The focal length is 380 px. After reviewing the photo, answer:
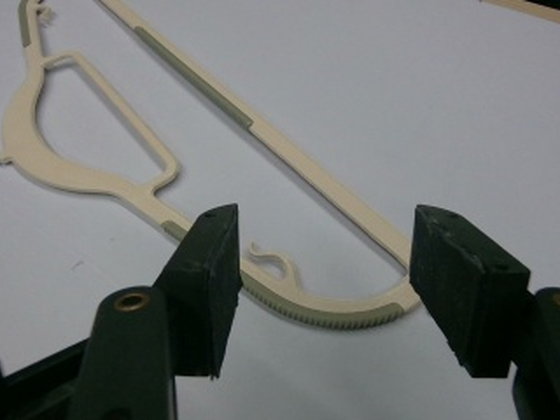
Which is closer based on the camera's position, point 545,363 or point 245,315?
point 545,363

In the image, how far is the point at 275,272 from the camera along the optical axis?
0.589ft

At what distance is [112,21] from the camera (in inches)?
13.02

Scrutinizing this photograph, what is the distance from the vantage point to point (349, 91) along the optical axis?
0.27 meters

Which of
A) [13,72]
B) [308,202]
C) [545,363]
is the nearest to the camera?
[545,363]

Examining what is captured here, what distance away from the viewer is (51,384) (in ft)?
0.21

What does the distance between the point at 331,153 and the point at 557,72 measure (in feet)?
0.65

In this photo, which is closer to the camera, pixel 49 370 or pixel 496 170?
pixel 49 370

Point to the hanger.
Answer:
(139, 123)

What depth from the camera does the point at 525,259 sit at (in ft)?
0.59

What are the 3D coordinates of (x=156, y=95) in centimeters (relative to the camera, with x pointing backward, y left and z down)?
(-26.2, 8.4, -7.8)

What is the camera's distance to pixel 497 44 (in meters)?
0.30

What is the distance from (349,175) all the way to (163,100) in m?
0.14

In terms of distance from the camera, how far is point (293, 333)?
161 mm

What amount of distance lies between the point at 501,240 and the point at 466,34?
214 millimetres

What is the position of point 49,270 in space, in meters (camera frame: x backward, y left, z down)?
(-0.180, 0.107, 0.028)

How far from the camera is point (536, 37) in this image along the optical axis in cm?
31.0

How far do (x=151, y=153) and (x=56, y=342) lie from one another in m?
0.11
